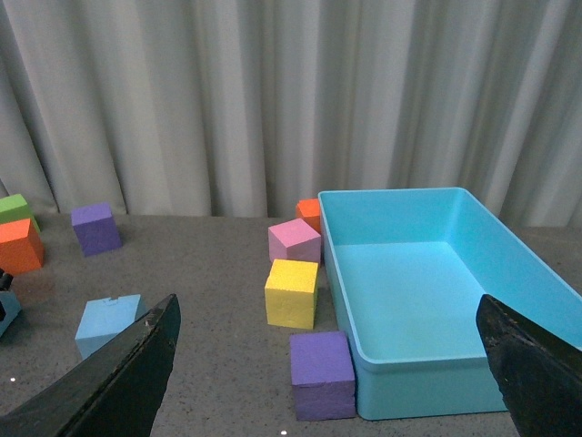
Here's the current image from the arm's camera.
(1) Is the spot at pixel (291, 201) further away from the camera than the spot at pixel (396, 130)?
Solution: Yes.
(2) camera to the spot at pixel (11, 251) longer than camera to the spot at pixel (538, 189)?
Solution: No.
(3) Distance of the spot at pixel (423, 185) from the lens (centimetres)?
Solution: 72.0cm.
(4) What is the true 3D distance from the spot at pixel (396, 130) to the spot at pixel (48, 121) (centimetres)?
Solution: 59.3cm.
